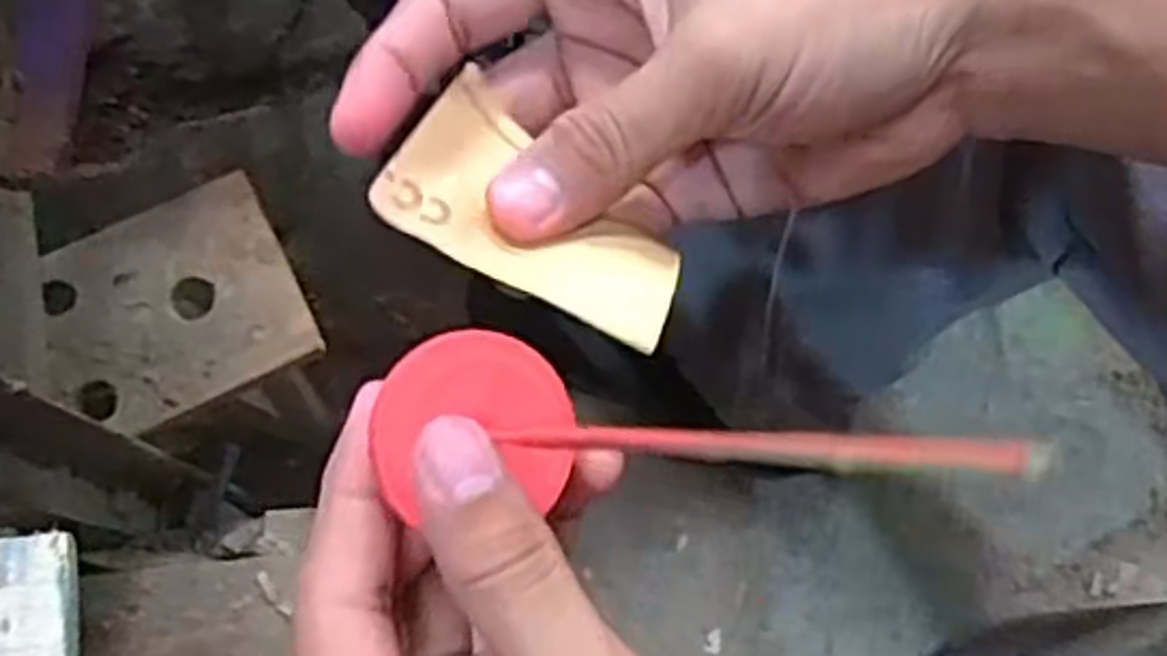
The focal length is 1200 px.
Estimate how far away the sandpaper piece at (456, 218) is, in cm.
24.2
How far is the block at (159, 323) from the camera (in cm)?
50.8
